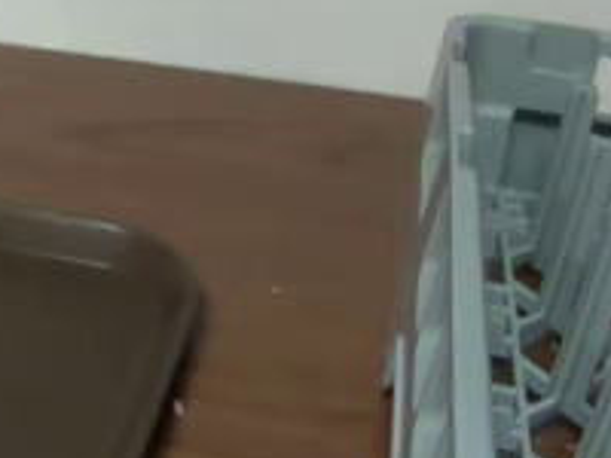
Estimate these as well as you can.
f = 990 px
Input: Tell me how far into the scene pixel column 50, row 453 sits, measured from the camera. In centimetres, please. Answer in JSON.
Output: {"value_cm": 33}
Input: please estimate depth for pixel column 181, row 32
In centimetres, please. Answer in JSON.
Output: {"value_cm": 60}
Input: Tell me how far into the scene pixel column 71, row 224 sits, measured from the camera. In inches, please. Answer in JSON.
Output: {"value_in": 17}
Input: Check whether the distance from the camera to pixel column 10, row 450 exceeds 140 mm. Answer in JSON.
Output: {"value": true}
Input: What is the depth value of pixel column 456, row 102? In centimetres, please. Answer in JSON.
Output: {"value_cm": 38}
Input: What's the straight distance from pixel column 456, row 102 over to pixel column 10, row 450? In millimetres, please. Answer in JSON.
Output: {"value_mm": 203}
